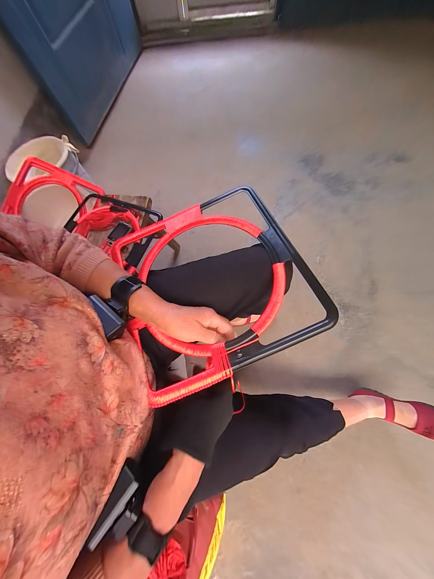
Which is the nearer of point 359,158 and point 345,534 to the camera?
point 345,534

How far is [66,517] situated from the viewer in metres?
0.15

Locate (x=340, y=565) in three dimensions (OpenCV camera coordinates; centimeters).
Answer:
(38.6, 85.9, 57.6)

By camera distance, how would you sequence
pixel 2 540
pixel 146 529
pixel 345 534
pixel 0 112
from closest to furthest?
pixel 2 540 < pixel 146 529 < pixel 345 534 < pixel 0 112

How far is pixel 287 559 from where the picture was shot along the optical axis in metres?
0.59

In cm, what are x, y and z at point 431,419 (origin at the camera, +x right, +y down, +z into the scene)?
(59.8, 36.2, 51.5)

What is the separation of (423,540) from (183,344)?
1030 millimetres

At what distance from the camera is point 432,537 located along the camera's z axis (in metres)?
0.58

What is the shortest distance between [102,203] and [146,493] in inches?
31.67

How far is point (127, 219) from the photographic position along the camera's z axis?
0.64 metres

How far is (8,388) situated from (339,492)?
97.4 centimetres

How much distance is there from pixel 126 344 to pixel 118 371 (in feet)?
0.15

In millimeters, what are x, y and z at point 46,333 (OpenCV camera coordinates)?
(-170, 44, 184)

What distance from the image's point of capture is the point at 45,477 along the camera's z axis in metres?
0.14

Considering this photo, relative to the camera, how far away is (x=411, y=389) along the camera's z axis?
2.255 feet

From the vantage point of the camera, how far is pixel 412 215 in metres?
0.90

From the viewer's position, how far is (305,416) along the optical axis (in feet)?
1.56

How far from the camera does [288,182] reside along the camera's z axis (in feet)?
3.62

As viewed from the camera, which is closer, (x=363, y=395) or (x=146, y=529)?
(x=146, y=529)

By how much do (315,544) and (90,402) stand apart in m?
0.92

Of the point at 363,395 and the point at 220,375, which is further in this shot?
the point at 363,395

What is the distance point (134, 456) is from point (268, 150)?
186.0cm

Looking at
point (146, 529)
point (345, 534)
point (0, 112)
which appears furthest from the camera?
point (0, 112)
